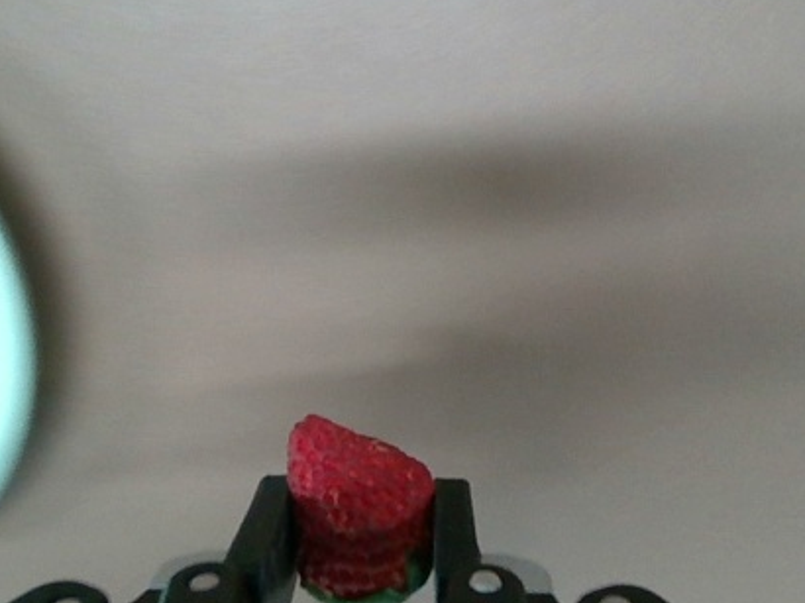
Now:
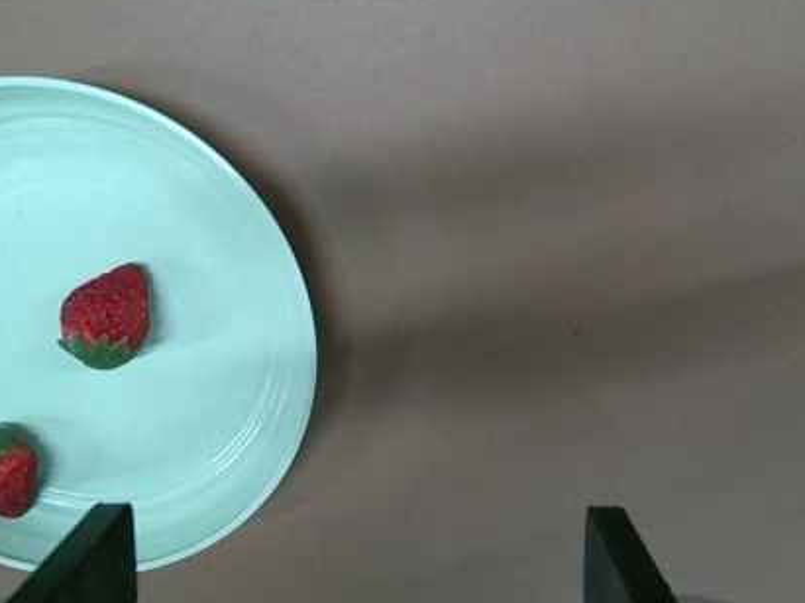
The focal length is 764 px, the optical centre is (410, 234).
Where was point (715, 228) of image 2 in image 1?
[519, 279]
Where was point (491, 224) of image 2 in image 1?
[260, 242]
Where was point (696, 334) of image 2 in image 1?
[488, 397]
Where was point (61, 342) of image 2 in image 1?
out of view
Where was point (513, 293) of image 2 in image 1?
[280, 324]
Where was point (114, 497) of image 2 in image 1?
out of view
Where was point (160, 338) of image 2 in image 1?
out of view
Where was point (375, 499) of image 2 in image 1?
[112, 538]
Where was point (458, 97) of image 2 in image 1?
[230, 88]
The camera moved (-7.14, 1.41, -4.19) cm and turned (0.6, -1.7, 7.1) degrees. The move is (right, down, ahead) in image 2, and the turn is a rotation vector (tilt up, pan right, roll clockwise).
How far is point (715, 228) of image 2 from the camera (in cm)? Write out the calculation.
In image 1: (519, 279)
Lens distortion: small
With the camera's turn undone = (519, 279) rotated by (-0.6, 1.7, -7.1) degrees = (548, 272)
Disparity in x = 548 - 715 = -167 px
Pixels from centre = 548 - 410 = 138 px
Depth = (focal length * move right - pixels from centre * move ahead) / disparity = (764 * (-7.14) - 138 * (-4.19)) / (-167) = (-5454.96 - (-578.22)) / (-167) = -4876.74 / (-167) = 29.2 cm
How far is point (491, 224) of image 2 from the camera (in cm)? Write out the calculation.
In image 1: (260, 242)
Lens distortion: small
With the camera's turn undone = (260, 242) rotated by (-0.6, 1.7, -7.1) degrees = (286, 267)
Disparity in x = 286 - 491 = -205 px
Pixels from centre = 286 - 410 = -124 px
Depth = (focal length * move right - pixels from centre * move ahead) / disparity = (764 * (-7.14) - (-124) * (-4.19)) / (-205) = (-5454.96 - 519.56) / (-205) = -5974.52 / (-205) = 29.1 cm
